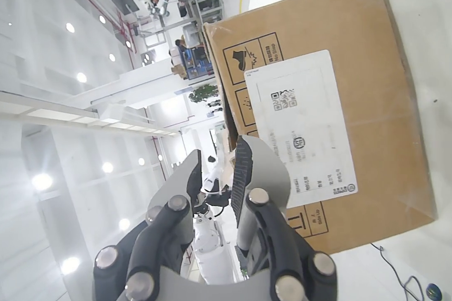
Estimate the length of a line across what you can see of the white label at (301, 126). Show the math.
True size ≈ 12.4 cm
Edge pixels: (286, 60), (319, 200)
Apparent size = √((319 − 286)² + (200 − 60)²) = 144 px
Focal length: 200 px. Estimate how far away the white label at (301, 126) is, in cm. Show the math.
Depth = focal length × true size / apparent size = 200 × 12.4 / 144 = 17.2 cm
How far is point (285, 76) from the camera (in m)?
0.163
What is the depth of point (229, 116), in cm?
18.0
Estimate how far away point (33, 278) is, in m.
2.682
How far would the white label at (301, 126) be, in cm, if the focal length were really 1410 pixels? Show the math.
Depth = focal length × true size / apparent size = 1410 × 12.4 / 144 = 121.4 cm
